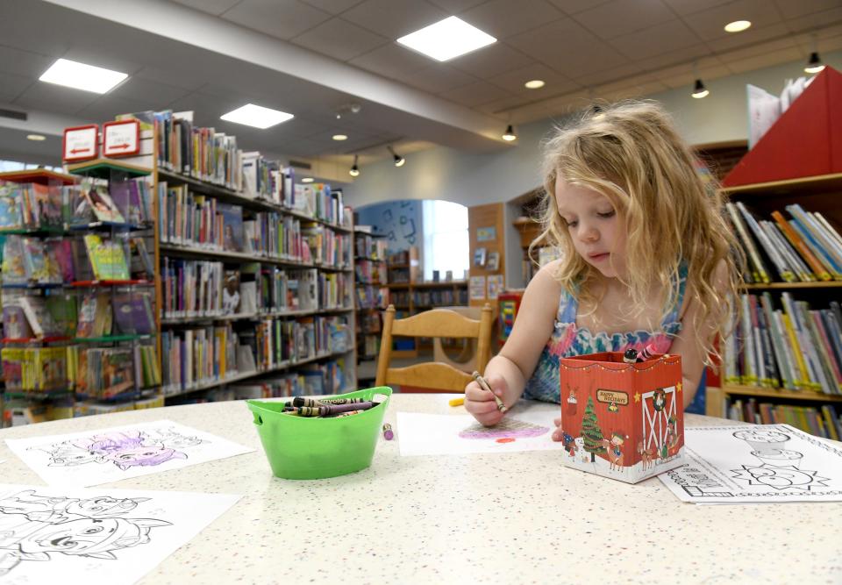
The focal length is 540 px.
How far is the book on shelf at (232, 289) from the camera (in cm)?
340.6
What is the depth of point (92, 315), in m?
2.520
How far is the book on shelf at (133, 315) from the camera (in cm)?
253.9
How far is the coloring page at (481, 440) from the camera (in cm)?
93.0
